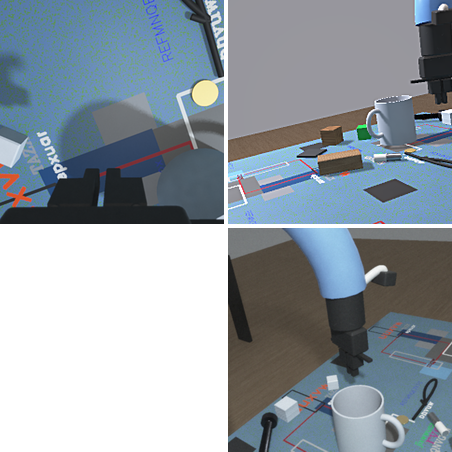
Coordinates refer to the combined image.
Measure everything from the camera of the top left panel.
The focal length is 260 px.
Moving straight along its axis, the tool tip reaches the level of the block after 2.1 in.
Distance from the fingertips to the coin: 4.9 in.
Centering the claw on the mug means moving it 2.9 in right and 0.5 in down.
